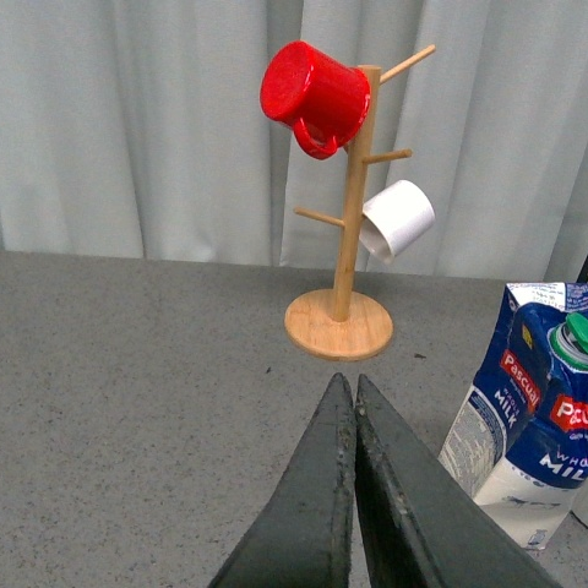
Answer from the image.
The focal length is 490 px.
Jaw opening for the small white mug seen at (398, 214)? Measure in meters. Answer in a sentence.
The width of the small white mug seen at (398, 214) is 0.062 meters.

